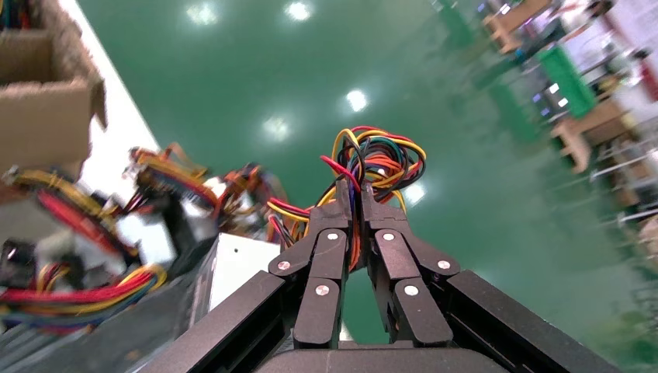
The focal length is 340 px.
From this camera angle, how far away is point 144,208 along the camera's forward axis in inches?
14.42

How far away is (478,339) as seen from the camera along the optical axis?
89 millimetres

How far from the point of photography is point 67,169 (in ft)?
1.394

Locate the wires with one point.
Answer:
[380,159]

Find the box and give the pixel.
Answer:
[240,269]

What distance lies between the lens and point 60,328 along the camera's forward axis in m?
0.253

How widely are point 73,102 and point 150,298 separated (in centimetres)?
22.5

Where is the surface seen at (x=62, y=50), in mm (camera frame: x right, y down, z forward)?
(-296, -154, 368)

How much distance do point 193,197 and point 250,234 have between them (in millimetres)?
76

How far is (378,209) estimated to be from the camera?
0.451 ft

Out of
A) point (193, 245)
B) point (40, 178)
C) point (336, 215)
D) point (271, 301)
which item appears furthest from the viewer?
point (193, 245)

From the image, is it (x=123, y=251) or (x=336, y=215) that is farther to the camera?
(x=123, y=251)

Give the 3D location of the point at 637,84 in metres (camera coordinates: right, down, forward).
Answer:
(3.376, -1.168, 3.702)

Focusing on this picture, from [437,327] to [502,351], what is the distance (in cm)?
2.0

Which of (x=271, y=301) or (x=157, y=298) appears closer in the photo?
(x=271, y=301)

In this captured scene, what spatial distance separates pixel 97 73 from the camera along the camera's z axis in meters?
0.363

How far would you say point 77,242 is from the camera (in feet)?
1.065

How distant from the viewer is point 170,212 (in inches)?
15.12

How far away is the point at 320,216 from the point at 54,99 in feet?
1.173
